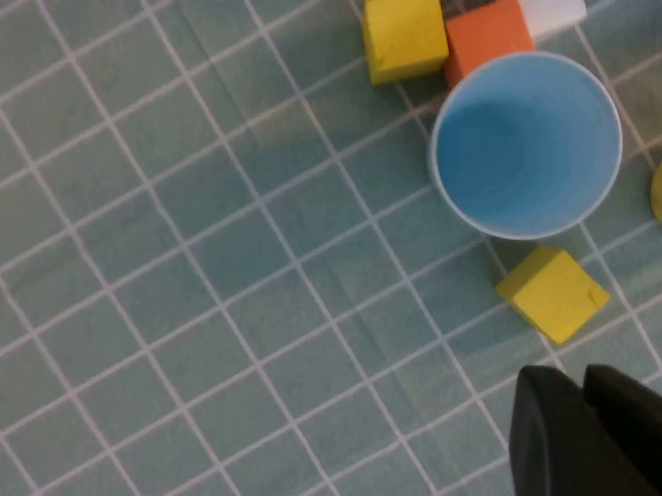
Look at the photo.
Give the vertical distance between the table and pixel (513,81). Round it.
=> Relative to the table, the height of pixel (513,81) is 5 cm.
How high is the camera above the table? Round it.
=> The camera is 34 cm above the table.
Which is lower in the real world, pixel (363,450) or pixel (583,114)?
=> Of pixel (363,450) and pixel (583,114), pixel (363,450) is lower.
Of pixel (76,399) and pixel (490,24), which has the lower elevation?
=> The one that's lower is pixel (76,399).
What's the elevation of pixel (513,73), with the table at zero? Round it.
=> Relative to the table, the height of pixel (513,73) is 6 cm.
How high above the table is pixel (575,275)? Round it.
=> Pixel (575,275) is 4 cm above the table.
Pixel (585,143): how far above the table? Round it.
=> Measured up from the table, pixel (585,143) is at 6 cm.
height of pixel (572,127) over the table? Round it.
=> Measured up from the table, pixel (572,127) is at 5 cm.
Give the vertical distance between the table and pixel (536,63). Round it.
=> Measured up from the table, pixel (536,63) is at 7 cm.
